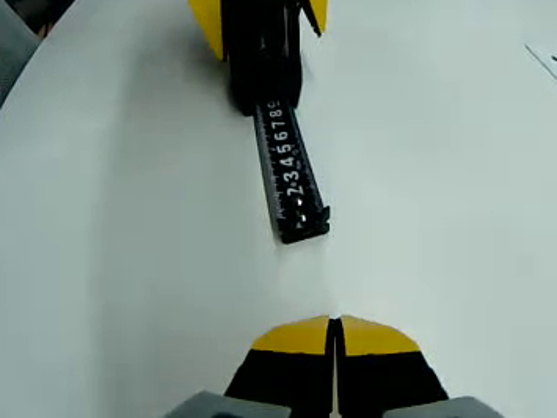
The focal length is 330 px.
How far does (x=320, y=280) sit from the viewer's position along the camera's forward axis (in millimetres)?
153

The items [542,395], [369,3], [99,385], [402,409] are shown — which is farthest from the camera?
[369,3]

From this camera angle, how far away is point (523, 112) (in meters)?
0.190

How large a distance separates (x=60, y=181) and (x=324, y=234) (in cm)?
18.5

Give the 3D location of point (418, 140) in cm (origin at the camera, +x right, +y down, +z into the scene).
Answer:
(8.5, -4.1, 18.6)

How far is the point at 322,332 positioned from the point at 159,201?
125mm

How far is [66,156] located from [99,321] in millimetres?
128

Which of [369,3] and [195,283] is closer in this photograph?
[195,283]

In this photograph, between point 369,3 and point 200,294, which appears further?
point 369,3

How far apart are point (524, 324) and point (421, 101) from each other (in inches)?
6.22

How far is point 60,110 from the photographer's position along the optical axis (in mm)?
240

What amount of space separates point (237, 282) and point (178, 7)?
0.309 meters

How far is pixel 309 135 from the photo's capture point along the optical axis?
0.645 ft

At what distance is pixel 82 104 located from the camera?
23.9 cm

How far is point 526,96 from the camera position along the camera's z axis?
19.8 centimetres

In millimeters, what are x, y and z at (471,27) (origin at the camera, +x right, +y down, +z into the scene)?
(186, -177, 251)

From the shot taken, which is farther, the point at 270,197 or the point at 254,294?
the point at 270,197

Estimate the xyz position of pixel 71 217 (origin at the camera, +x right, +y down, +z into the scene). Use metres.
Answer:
(-0.134, 0.011, 0.184)

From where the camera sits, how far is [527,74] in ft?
0.692

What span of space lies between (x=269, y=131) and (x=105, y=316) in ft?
0.456

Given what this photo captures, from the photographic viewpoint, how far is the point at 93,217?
183 millimetres

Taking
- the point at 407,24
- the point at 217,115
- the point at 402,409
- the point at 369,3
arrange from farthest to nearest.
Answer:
the point at 369,3 > the point at 407,24 > the point at 217,115 > the point at 402,409

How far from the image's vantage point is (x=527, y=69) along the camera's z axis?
0.214m
